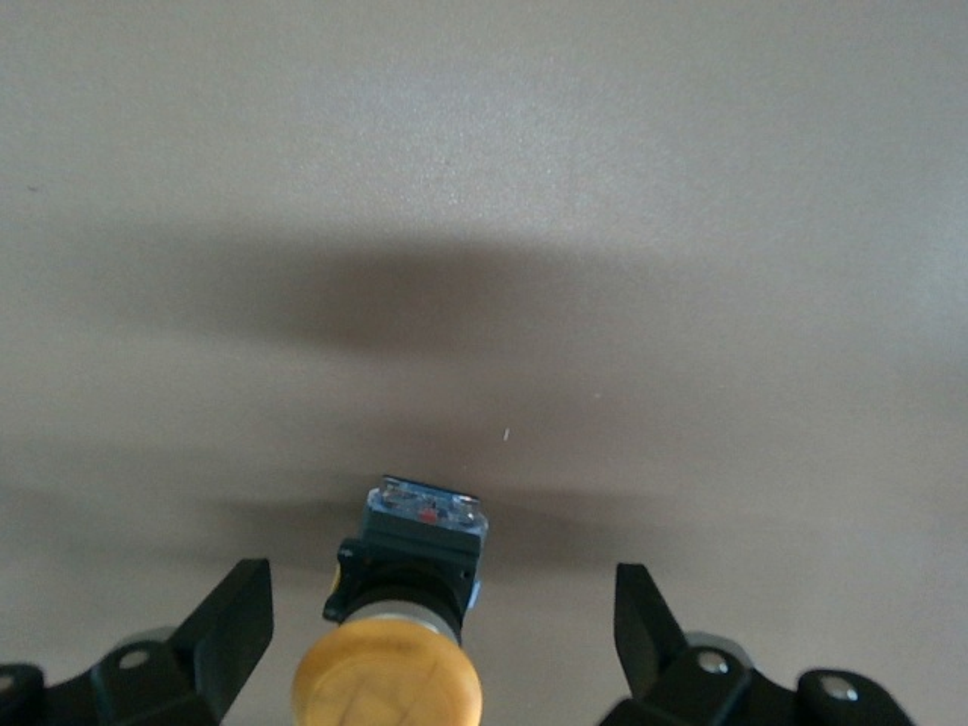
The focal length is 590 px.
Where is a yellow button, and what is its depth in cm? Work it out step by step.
Location: (386, 681)
Edges: (295, 670), (475, 670)
Size in pixels = 475 - 295 = 180 px
Physical size ~ 3.6 cm
Depth = focal length * physical size / size in pixels = 590 * 3.6 / 180 = 11.8 cm
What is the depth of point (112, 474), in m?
0.181
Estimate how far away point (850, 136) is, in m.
0.171
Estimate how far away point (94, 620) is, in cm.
19.2
